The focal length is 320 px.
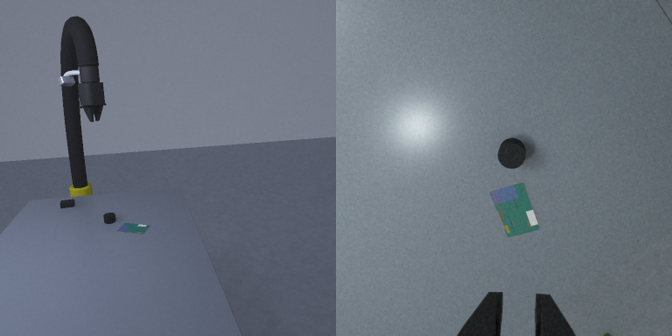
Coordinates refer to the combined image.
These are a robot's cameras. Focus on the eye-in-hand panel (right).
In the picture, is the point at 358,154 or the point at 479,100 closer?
the point at 479,100

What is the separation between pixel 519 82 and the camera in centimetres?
41.3

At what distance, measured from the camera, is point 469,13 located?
0.387m

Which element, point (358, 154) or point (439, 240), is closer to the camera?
point (358, 154)

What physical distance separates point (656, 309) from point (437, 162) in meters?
1.631

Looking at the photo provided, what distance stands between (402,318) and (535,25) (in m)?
0.550

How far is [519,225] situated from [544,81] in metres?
0.224

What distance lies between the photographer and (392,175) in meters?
0.481

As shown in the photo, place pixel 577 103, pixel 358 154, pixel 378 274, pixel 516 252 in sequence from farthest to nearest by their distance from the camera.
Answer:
pixel 378 274
pixel 516 252
pixel 358 154
pixel 577 103

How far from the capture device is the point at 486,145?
0.451 m

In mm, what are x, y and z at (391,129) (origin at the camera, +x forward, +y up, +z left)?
(453, 55, 159)

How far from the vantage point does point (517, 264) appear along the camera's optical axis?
0.528m

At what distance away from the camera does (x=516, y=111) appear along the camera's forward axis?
0.428m

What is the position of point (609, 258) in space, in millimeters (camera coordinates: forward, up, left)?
(509, -148, -174)

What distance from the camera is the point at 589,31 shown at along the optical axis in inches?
15.07

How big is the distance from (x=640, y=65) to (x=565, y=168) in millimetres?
167

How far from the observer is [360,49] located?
41.5 cm
